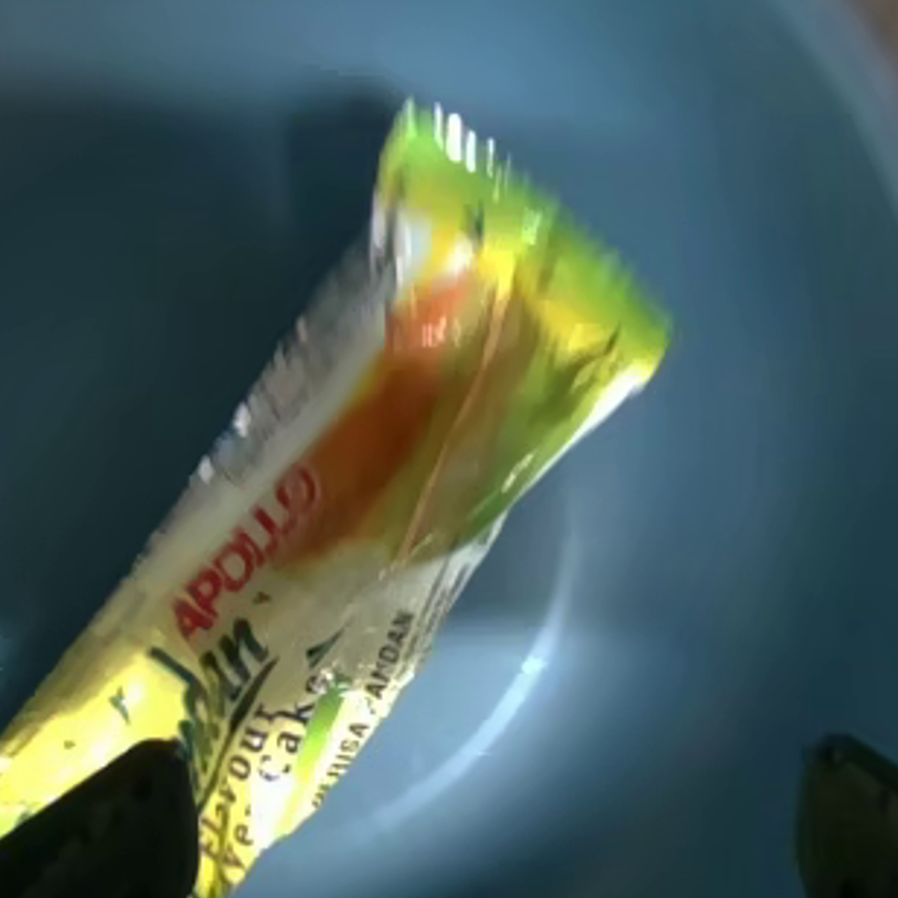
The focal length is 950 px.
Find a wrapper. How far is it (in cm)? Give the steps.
Position in the image: (473, 339)
Opposite edges: (181, 495), (421, 656)
Size in pixels = √((421 - 181)² + (656 - 495)²) = 289 px
True size ≈ 4.2 cm
Depth = focal length × true size / size in pixels = 950 × 4.2 / 289 = 13.8 cm
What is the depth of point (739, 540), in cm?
14.4
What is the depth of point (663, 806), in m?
0.144
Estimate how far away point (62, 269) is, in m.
0.152
